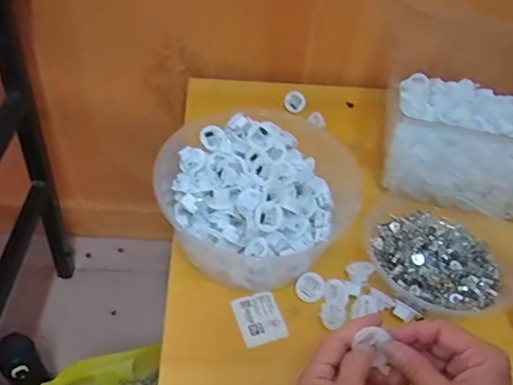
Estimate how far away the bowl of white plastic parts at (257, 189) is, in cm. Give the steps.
Endpoints: (154, 193), (362, 193)
Real size ≈ 25.6 cm
Size in the image = 362 - 154 = 208 px
Focal length ≈ 490 px
Distance = focal length * real size / size in the image = 490 * 25.6 / 208 = 60.3 cm
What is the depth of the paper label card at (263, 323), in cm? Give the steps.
Endpoints: (250, 295), (269, 342)
Real size ≈ 5.5 cm
Size in the image = sqrt((269 - 250)^2 + (342 - 295)^2) = 51 px
Distance = focal length * real size / size in the image = 490 * 5.5 / 51 = 52.8 cm
